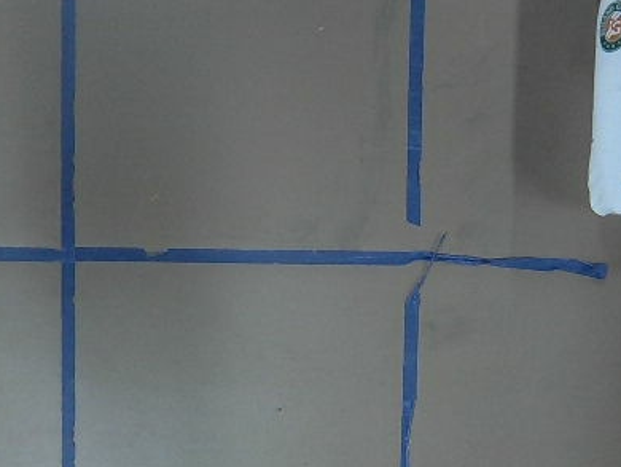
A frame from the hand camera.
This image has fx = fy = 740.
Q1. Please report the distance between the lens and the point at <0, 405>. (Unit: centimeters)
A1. 53.2 centimeters

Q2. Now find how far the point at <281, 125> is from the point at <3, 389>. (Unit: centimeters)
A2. 27.3 centimeters

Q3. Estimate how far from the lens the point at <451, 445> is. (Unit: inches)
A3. 20.2 inches

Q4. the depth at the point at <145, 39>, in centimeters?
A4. 53.0 centimeters

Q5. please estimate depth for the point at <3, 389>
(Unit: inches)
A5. 20.9 inches

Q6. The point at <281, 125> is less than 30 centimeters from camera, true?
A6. No

